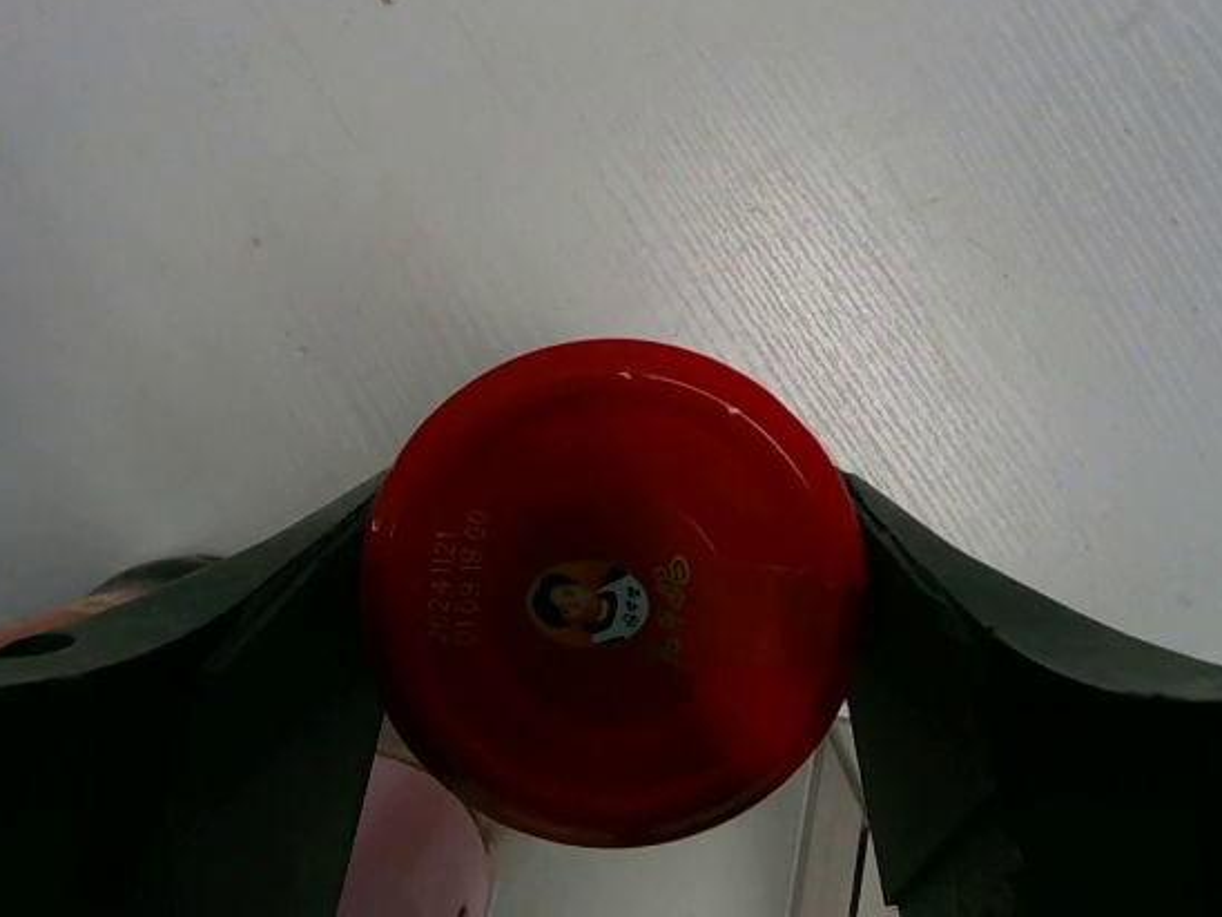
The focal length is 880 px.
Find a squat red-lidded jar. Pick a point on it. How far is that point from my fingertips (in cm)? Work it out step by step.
Where the fingertips would meet: pixel (623, 492), depth ≈ 14.9 cm
Squat red-lidded jar: pixel (612, 558), depth ≈ 11.2 cm
Forward = object depth - fingertip depth = 11.2 - 14.9 = -3.7 cm
Right of the fingertips ≈ 0.0 cm
Down from the fingertips ≈ 0.4 cm
Straight-line distance = √(forward² + right² + down²) = √((-3.7)² + 0.0² + 0.4²) = 3.7 cm
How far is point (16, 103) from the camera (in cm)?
24.7
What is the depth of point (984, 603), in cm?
8.9
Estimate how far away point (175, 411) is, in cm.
24.5
